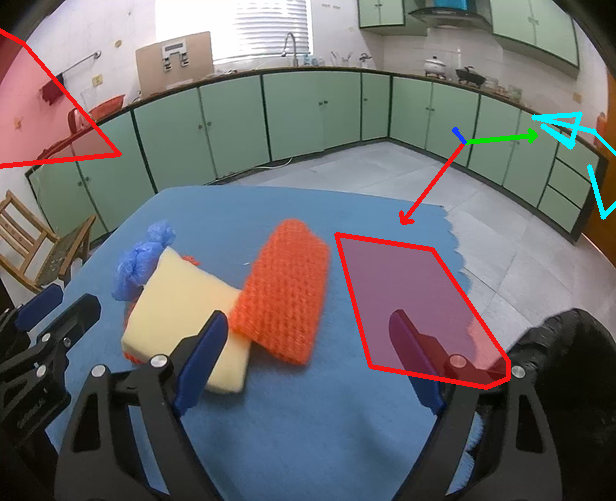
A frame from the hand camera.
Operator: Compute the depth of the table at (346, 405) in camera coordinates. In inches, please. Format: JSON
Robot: {"answer_in": 5.6}
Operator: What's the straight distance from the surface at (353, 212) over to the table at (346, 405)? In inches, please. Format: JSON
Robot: {"answer_in": 9.5}
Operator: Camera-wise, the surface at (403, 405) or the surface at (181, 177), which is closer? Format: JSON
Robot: {"answer": "surface at (403, 405)"}
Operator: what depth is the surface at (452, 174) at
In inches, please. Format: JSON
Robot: {"answer_in": 61.9}
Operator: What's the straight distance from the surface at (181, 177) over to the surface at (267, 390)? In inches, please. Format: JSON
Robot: {"answer_in": 60.3}
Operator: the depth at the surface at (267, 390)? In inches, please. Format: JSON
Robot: {"answer_in": 6.1}
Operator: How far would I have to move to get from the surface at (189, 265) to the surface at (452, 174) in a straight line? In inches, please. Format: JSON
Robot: {"answer_in": 77.9}
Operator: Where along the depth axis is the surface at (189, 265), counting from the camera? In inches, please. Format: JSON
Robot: {"answer_in": 6.4}
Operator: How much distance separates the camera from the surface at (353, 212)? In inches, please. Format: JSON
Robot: {"answer_in": 12.4}
